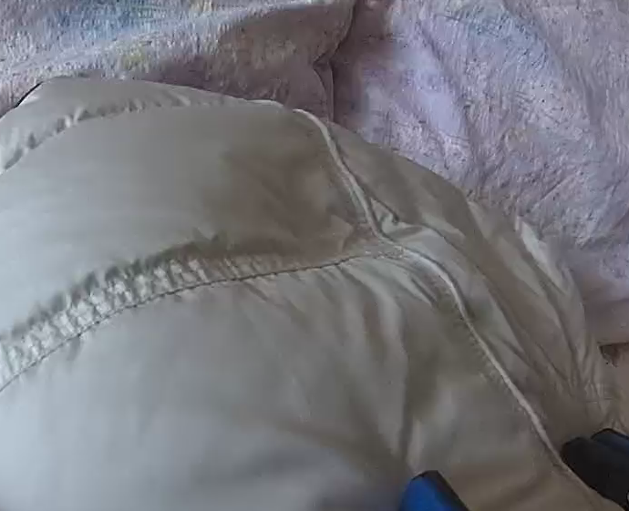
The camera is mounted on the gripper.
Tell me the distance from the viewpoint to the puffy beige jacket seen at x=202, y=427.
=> 94 millimetres
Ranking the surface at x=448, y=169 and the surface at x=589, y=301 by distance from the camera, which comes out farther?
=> The surface at x=589, y=301
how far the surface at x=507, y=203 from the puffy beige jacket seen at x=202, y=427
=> 330 millimetres
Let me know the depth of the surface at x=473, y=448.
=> 120 millimetres
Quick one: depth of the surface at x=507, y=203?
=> 377 millimetres
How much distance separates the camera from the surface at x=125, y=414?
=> 92 millimetres
